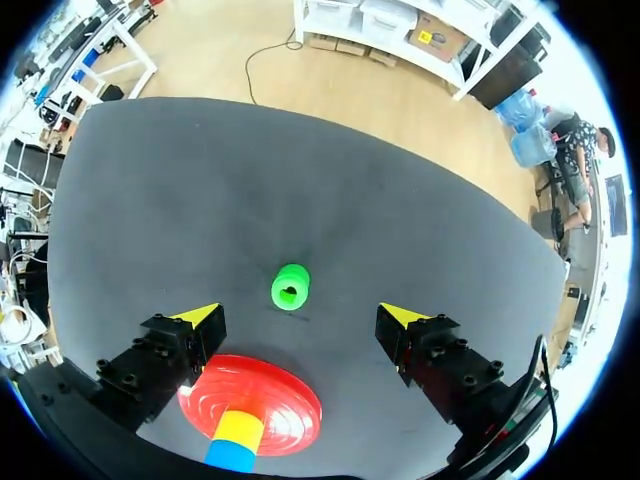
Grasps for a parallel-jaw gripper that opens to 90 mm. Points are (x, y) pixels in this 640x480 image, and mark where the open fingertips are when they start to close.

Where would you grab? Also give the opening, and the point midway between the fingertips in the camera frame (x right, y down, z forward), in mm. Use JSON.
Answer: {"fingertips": [[264, 273], [319, 292]], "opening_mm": 45, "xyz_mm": [-12, 38, 159]}

